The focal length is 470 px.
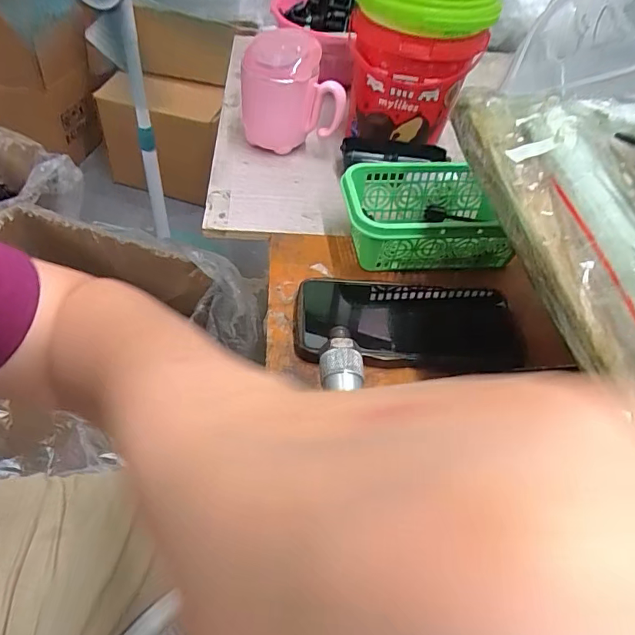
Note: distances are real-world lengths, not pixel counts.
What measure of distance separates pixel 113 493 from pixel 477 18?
0.524 meters

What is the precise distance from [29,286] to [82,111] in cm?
174.4

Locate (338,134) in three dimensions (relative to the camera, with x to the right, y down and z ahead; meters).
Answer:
(0.020, -0.201, 0.540)

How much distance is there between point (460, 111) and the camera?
35.2 centimetres

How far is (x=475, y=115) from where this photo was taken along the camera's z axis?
0.339 m

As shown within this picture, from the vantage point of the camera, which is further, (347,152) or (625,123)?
(347,152)

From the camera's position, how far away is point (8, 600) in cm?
31.8

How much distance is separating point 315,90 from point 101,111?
4.693 feet

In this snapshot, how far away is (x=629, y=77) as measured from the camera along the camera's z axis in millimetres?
374

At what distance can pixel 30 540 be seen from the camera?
344 mm

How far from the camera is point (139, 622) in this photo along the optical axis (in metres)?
0.362

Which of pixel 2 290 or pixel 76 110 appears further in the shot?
pixel 76 110

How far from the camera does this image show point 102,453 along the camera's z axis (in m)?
0.577

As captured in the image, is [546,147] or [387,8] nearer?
[546,147]

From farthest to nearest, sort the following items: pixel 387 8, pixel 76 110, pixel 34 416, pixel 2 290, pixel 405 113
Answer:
pixel 76 110
pixel 34 416
pixel 405 113
pixel 387 8
pixel 2 290

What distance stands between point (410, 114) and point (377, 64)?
0.059m

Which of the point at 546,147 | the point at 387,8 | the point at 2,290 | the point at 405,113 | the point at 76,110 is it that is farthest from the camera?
the point at 76,110

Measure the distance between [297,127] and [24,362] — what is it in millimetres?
396

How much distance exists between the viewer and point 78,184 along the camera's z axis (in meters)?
0.984

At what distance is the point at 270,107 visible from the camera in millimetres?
507

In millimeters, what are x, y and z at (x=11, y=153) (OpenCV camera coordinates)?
(-693, -367, 1028)

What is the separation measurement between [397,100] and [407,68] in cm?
3.2

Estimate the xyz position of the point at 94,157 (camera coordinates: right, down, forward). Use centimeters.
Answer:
(-83.4, -59.2, 172.5)
